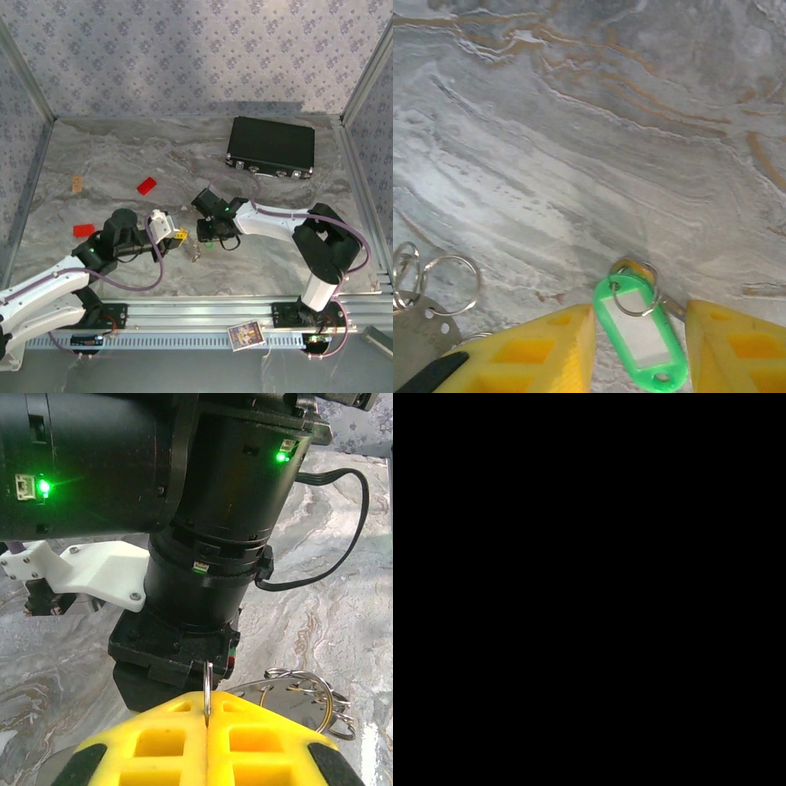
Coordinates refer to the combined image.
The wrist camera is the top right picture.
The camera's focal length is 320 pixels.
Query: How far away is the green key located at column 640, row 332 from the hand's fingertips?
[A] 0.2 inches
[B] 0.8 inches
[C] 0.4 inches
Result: [B] 0.8 inches
